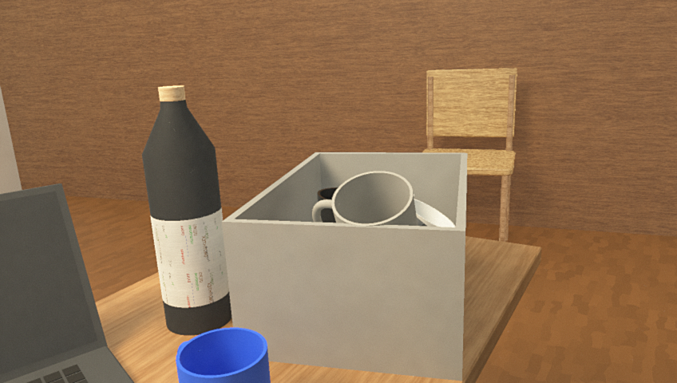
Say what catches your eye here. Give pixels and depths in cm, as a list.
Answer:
- bottle (186,219): 64.2 cm

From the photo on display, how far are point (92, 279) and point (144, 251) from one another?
35.1 centimetres

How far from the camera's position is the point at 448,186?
0.891 metres

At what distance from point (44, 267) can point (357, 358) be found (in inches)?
15.08

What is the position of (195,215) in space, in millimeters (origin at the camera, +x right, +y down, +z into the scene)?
(-173, 30, 646)

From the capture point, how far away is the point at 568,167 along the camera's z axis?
2727mm

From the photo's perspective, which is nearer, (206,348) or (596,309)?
(206,348)

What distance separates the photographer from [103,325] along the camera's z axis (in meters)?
0.719

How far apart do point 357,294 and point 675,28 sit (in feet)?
8.310

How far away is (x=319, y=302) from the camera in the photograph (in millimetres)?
583

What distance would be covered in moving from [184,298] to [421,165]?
0.439 m

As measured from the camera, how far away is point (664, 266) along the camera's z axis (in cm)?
232.0

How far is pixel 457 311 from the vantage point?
548mm

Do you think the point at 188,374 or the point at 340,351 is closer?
the point at 188,374

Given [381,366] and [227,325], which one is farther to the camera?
[227,325]

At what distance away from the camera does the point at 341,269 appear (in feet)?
1.856

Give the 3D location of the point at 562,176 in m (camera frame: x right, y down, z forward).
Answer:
(1.156, -0.076, 2.747)

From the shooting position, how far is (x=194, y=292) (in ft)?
2.190
